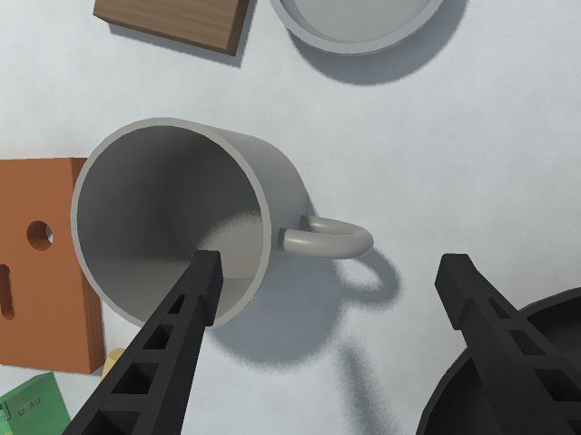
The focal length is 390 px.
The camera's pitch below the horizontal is 75°.
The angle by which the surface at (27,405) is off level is 90°.
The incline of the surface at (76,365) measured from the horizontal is 0°.
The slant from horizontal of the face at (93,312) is 90°.
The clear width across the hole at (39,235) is 2 centimetres.
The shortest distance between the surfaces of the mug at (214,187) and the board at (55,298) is 5 centimetres.
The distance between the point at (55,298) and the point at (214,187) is 13 centimetres.
